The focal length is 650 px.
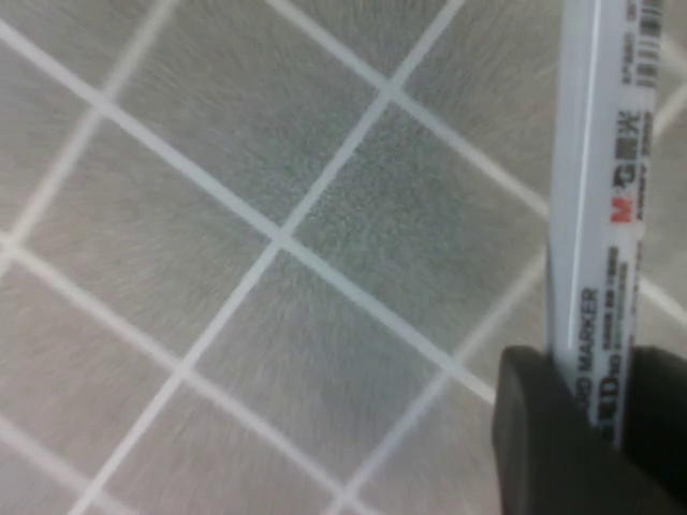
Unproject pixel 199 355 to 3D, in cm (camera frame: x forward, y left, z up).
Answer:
(17.0, 3.5, -2.4)

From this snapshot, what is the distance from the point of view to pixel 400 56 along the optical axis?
0.154 meters

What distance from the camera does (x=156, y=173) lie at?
6.45 inches

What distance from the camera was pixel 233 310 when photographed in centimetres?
16.7

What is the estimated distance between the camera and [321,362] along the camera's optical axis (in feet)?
0.548

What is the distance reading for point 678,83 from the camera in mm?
149

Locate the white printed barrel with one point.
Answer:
(594, 214)

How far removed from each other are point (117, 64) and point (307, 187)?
0.181ft

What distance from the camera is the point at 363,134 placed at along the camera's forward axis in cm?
15.8

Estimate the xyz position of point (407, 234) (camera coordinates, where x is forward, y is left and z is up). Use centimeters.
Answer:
(16.1, -1.8, 0.7)

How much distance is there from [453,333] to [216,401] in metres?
0.064

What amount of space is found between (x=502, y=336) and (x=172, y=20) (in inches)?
4.37

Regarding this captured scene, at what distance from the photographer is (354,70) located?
0.511 feet

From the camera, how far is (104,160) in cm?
16.5

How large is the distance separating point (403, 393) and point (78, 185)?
98 mm
